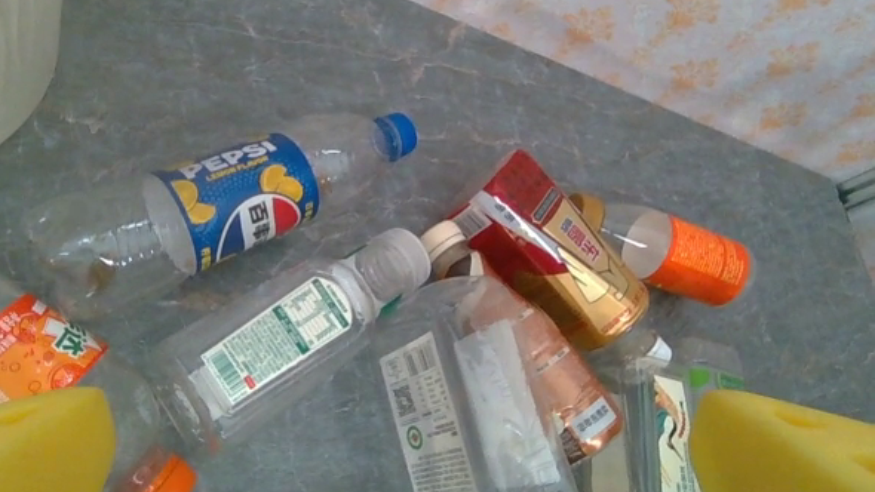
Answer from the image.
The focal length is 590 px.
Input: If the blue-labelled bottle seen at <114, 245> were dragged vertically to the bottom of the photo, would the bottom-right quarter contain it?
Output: No.
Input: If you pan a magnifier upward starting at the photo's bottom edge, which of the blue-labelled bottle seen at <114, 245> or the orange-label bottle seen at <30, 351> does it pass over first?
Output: The orange-label bottle.
